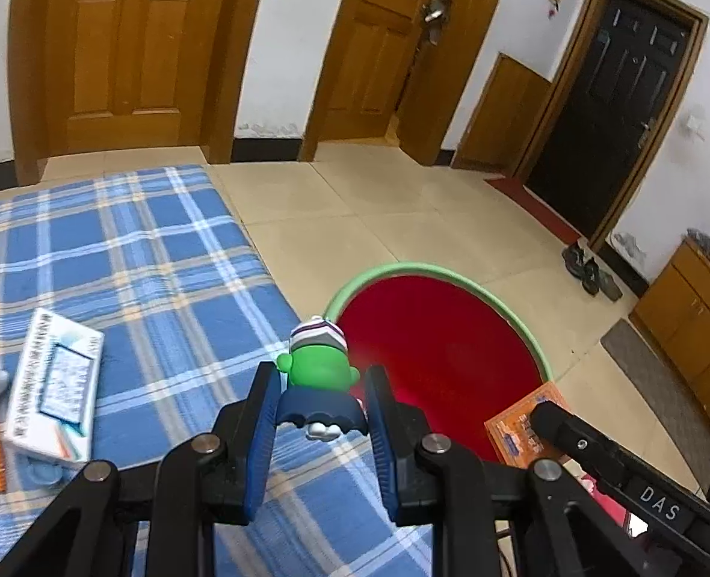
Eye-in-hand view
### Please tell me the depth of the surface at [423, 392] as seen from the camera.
approx. 0.525 m

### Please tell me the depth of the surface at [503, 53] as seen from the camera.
approx. 1.854 m

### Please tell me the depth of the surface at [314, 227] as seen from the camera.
approx. 1.384 m

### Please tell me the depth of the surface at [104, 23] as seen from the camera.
approx. 0.941 m

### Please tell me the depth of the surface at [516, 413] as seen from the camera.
approx. 0.190 m

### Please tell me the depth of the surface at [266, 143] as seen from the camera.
approx. 1.584 m

